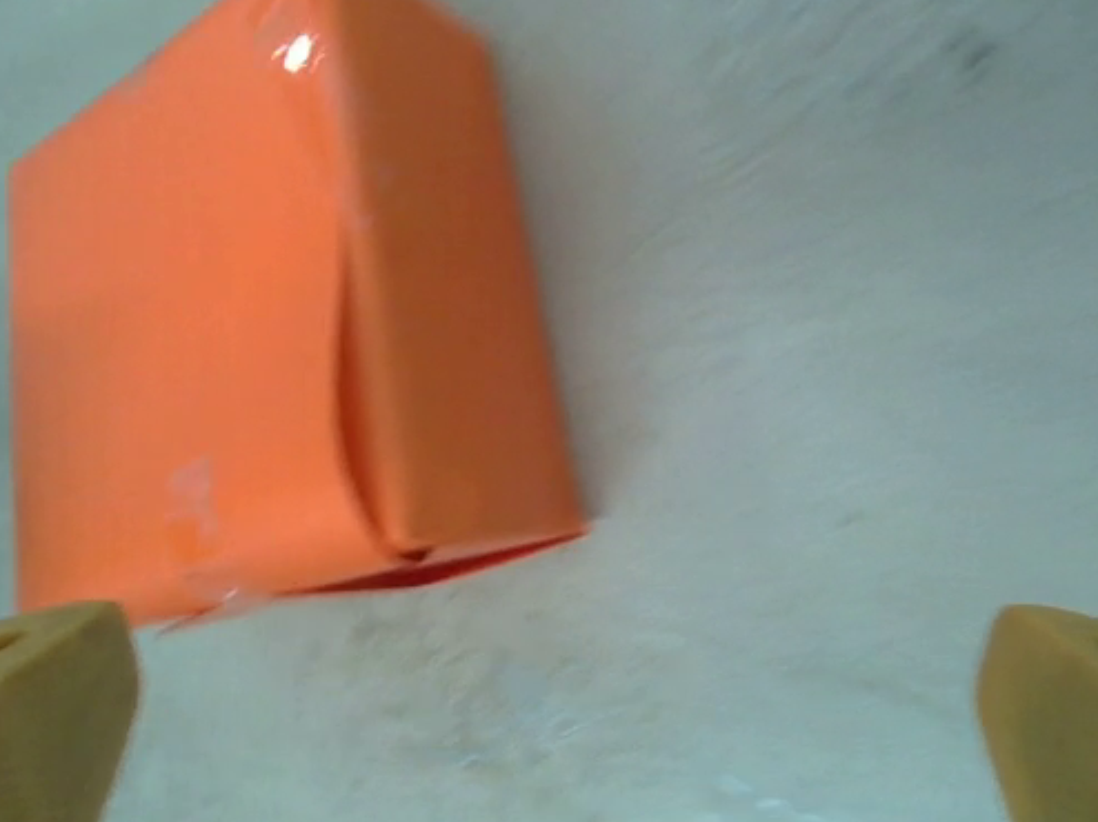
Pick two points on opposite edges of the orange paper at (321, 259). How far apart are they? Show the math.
Real size ≈ 15.9 cm
Edge pixels: (12, 323), (522, 219)
Apparent size = √((522 − 12)² + (323 − 219)²) = 520 px
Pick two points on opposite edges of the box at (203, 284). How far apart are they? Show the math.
Real size ≈ 15.9 cm
Edge pixels: (11, 324), (523, 220)
Apparent size = √((523 − 11)² + (324 − 220)²) = 522 px
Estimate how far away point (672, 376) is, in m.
0.222
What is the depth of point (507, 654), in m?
0.238
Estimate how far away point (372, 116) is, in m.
0.203
